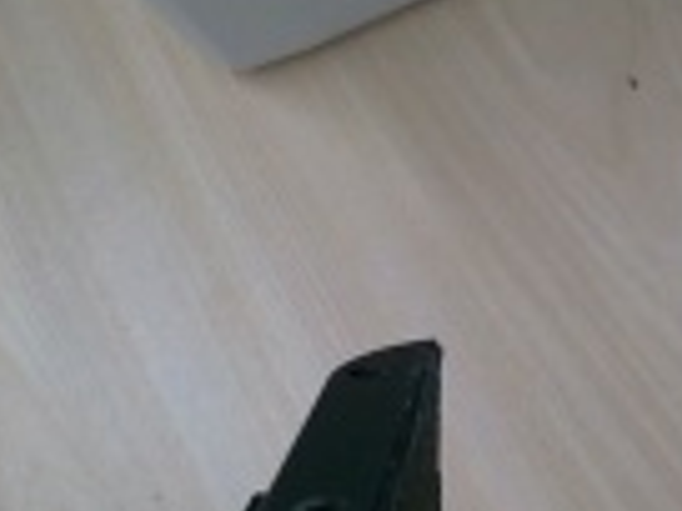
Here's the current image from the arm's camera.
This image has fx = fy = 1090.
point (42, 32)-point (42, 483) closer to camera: point (42, 483)
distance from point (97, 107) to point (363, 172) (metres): 0.08
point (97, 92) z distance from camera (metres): 0.31
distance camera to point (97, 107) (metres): 0.31
